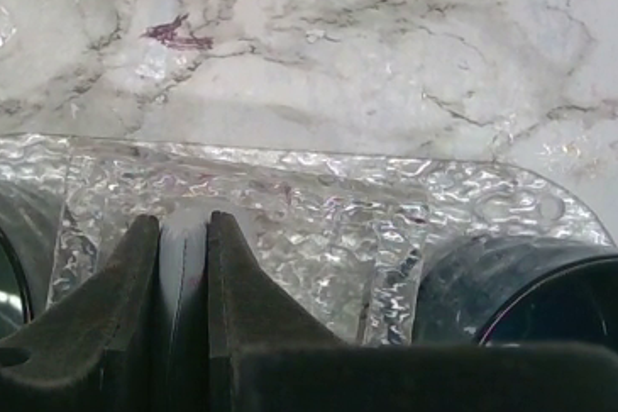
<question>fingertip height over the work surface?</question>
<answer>0.120 m</answer>
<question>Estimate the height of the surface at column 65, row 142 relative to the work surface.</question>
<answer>0.000 m</answer>
